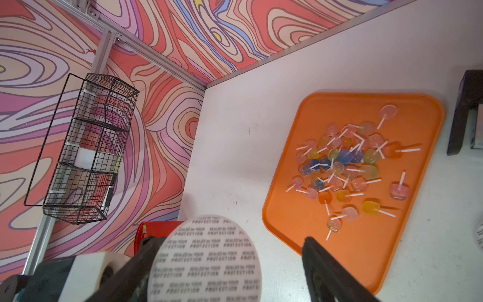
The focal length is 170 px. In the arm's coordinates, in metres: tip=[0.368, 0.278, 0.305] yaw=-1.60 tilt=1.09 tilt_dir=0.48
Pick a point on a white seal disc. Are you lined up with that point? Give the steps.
White seal disc: at (206, 258)
Where the gripper would land if lowered straight down: (234, 247)
Error right in the picture ≈ -0.001 m
Error up in the picture ≈ -0.004 m
Picture right, in the arm's axes = (cos(yaw), sin(yaw)) = (cos(-1.60), sin(-1.60)) = (-0.029, -1.000)
Picture up, in the arm's axes = (-sin(yaw), cos(yaw)) = (1.000, -0.029)
Move = error right * picture right + error up * picture up = -0.001 * (-0.029, -1.000) + (-0.004) * (1.000, -0.029) = (-0.004, 0.001) m
Target = tip + move = (0.368, 0.278) + (-0.004, 0.001) = (0.364, 0.279) m
Distance to move = sqrt((-0.004)^2 + 0.001^2) = 0.004 m
Lined up (within 0.02 m)? 0.004 < 0.02, so yes
